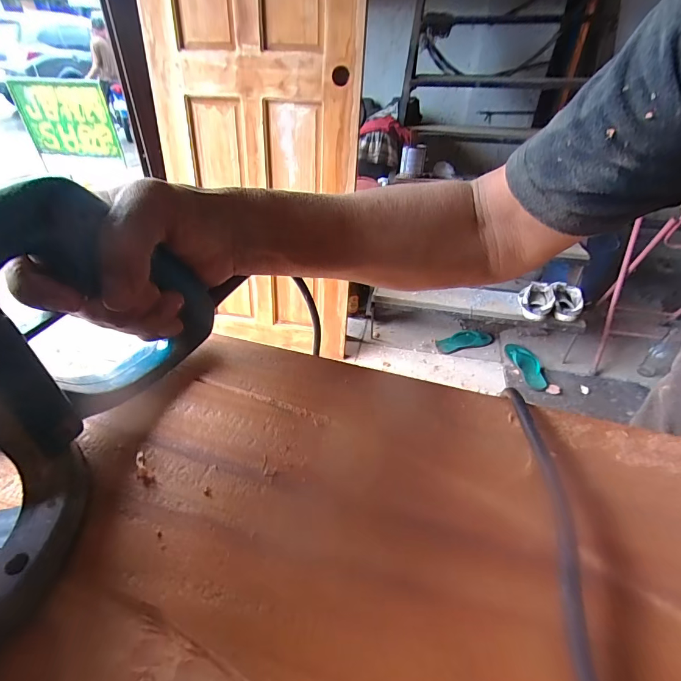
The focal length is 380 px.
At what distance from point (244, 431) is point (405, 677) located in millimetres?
141

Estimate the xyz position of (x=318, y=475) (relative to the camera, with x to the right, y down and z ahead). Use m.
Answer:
(-0.013, 0.075, 0.215)

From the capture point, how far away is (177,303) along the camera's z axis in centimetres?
23.7

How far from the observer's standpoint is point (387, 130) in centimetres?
173.1

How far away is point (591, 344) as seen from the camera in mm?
1653

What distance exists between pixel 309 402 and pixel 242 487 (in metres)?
0.07

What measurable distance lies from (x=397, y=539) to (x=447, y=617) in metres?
0.04

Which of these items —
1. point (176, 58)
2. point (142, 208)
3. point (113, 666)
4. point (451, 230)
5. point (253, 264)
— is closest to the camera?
point (113, 666)

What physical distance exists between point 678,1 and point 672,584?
28.7 cm

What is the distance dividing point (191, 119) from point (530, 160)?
4.223 feet

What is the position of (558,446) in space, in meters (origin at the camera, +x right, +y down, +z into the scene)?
(0.130, 0.063, 0.233)

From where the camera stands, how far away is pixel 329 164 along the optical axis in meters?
1.25

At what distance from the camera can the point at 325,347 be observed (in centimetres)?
160.8

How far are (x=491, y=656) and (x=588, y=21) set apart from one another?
2.78 meters

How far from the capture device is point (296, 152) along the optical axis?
125.4 centimetres

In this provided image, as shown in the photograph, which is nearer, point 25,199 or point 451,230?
point 25,199

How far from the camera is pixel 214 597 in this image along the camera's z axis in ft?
0.56

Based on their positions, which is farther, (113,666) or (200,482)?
(200,482)

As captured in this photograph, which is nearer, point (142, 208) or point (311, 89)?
point (142, 208)

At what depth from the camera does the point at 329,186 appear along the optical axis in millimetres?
1298

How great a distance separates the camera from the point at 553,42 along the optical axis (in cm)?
203.8

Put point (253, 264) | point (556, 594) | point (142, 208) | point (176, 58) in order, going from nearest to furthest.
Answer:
1. point (556, 594)
2. point (142, 208)
3. point (253, 264)
4. point (176, 58)

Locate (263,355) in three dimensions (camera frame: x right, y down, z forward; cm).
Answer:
(-5.9, 1.1, 28.9)
